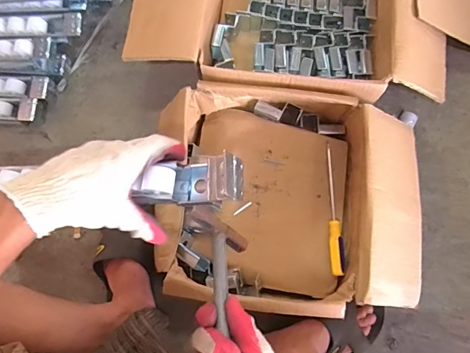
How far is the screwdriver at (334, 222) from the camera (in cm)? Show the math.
Opposite edges: (330, 147), (333, 275)
Actual span parallel to the image plane ≈ 21.4 cm
Apparent span = sqrt((333 - 330)^2 + (275 - 147)^2) = 128 px
Focal length ≈ 390 px
Distance from the camera = focal length * actual span / apparent span = 390 * 21.4 / 128 = 65.2 cm
